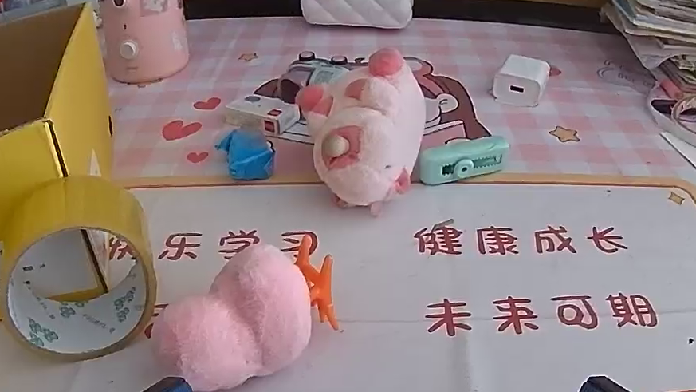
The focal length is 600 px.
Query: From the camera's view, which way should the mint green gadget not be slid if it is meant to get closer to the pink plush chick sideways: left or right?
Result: right
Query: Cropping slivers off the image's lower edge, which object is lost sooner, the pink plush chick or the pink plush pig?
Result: the pink plush chick
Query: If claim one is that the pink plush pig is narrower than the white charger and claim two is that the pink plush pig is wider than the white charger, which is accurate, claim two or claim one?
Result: claim two
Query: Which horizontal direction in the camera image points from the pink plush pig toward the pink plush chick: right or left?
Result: left
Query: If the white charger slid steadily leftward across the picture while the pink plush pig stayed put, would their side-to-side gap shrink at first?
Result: yes
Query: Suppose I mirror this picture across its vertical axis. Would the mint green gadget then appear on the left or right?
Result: left
